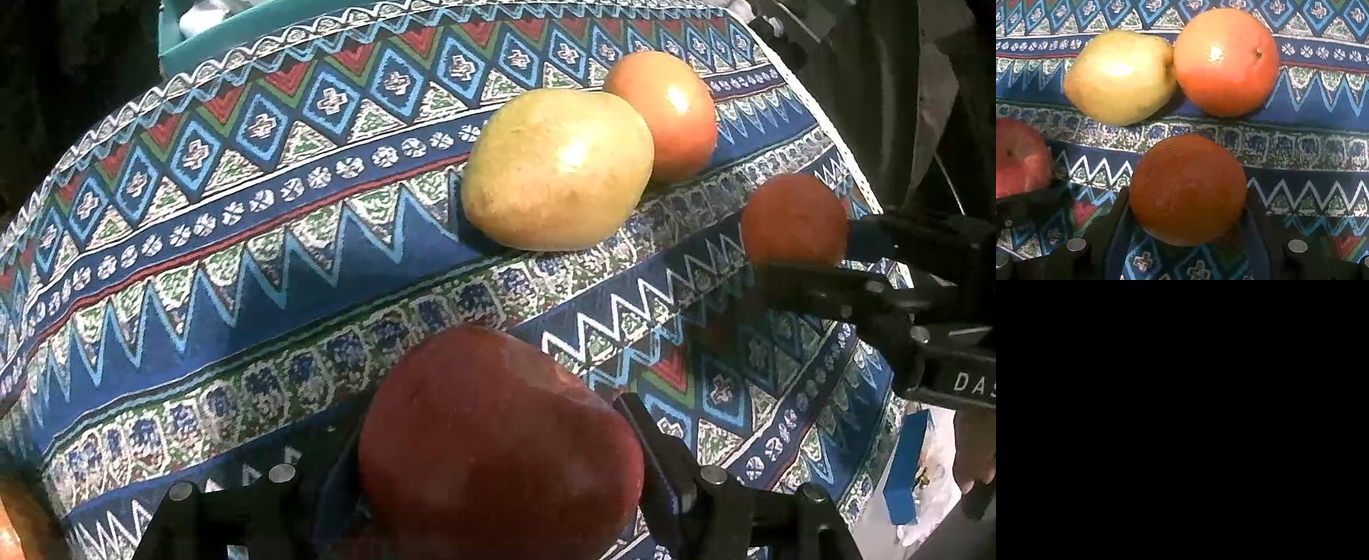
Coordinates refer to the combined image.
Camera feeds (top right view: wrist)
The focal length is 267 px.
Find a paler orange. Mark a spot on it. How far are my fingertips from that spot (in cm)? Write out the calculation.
Where the fingertips would meet: pixel (1188, 201), depth ≈ 12.9 cm
Paler orange: pixel (1225, 67), depth ≈ 13.5 cm
Ahead = object depth - fingertip depth = 13.5 - 12.9 = 0.6 cm
Right of the fingertips ≈ 1.9 cm
Down from the fingertips ≈ -6.9 cm
Straight-line distance = √(ahead² + right² + down²) = √(0.6² + 1.9² + (-6.9)²) = 7.2 cm
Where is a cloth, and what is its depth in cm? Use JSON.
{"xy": [1349, 108], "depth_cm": 16.4}
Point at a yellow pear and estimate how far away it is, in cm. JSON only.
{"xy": [1122, 82], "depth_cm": 14.8}
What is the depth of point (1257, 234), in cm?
8.4
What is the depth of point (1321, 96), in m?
0.172
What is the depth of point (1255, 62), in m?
0.135
